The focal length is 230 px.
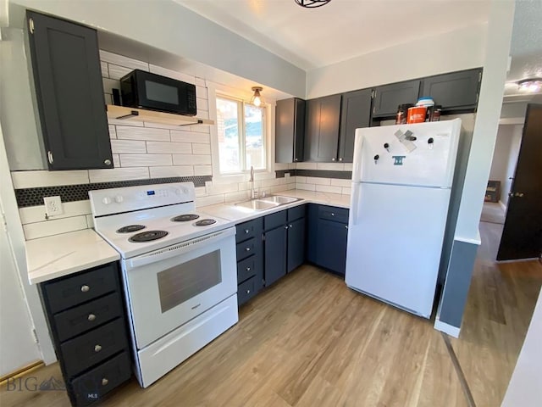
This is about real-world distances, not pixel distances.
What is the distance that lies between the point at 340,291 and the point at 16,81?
9.79 feet

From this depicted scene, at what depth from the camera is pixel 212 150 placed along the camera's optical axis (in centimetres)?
230

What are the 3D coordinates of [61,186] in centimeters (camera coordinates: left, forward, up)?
(137, 149, 11)

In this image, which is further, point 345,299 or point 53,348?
point 345,299

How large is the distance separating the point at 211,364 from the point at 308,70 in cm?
322

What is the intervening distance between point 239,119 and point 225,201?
98cm

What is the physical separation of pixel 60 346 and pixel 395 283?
2404 mm

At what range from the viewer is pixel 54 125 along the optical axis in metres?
1.24

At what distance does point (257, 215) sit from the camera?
6.79 ft

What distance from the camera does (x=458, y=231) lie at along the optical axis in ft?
5.84

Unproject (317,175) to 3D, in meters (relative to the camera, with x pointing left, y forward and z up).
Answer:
(-0.66, 3.25, 0.40)

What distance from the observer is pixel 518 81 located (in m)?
2.98

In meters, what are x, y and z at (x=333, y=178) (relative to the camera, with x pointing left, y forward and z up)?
(-0.84, 3.07, 0.34)

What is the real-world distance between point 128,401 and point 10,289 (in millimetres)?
1037

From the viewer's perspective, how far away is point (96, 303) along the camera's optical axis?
3.95ft

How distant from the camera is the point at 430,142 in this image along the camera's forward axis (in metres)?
1.75

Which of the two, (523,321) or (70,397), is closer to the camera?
(70,397)

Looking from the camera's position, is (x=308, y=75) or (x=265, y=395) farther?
(x=308, y=75)

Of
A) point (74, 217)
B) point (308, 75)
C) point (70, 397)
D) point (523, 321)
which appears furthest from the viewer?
point (308, 75)

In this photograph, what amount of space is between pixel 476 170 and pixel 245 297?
2.10 m

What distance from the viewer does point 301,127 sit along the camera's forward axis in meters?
3.02

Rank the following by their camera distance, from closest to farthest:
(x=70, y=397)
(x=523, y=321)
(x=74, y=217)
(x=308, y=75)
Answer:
(x=70, y=397)
(x=74, y=217)
(x=523, y=321)
(x=308, y=75)

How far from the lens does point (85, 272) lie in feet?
3.75
